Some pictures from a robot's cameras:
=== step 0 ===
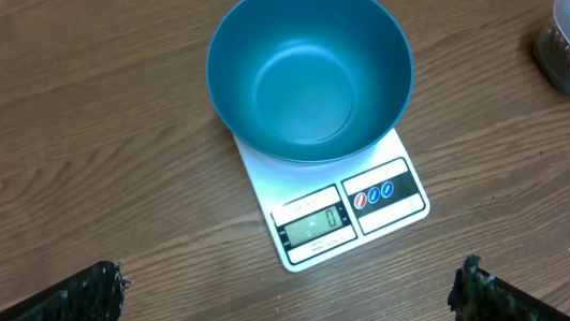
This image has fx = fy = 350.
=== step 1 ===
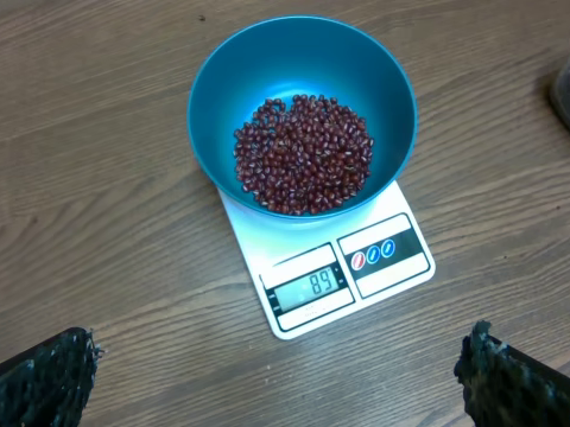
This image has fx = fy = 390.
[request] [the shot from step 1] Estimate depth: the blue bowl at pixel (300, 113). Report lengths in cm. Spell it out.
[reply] thirty-four centimetres
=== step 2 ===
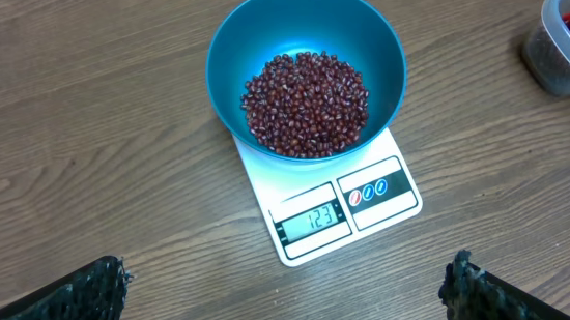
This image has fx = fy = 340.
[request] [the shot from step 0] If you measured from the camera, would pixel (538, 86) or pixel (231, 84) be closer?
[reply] pixel (231, 84)
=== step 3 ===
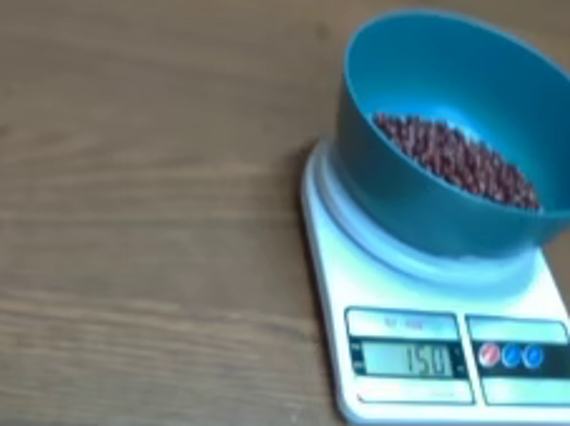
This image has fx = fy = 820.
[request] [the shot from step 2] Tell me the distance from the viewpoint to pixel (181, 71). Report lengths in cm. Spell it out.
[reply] forty centimetres
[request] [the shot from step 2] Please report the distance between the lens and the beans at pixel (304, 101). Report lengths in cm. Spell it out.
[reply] thirty-two centimetres
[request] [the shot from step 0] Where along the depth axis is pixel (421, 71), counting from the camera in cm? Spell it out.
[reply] thirty-nine centimetres
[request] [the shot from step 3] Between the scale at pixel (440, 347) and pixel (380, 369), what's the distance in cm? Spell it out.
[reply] four centimetres
